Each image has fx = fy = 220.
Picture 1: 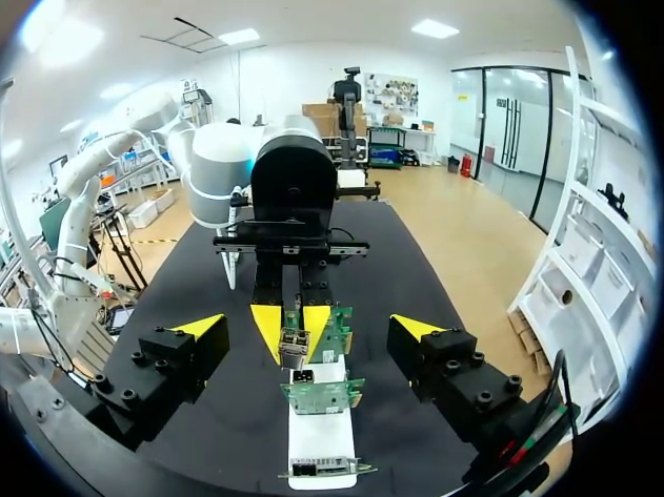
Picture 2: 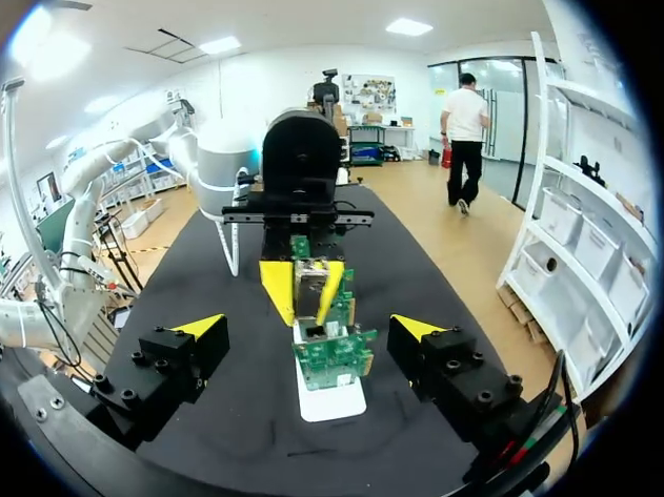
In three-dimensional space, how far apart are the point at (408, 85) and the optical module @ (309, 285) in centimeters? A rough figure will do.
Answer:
519
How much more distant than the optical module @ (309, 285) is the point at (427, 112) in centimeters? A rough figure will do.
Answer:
385
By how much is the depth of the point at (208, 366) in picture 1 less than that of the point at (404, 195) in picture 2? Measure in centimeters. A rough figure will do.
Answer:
258
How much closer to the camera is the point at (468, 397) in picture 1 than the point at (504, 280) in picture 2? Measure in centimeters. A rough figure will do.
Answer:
116
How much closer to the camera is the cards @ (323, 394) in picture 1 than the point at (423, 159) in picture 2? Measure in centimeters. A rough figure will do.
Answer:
424
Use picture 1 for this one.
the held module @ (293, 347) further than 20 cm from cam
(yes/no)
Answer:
no
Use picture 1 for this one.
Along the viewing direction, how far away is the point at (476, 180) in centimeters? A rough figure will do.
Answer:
349
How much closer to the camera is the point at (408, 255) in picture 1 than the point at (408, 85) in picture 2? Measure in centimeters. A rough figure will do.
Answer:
309
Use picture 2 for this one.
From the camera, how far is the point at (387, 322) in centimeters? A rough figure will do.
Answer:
34
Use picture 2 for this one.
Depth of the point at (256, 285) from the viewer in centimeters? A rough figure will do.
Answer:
42
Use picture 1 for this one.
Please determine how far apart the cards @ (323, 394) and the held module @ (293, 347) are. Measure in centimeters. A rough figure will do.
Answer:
9
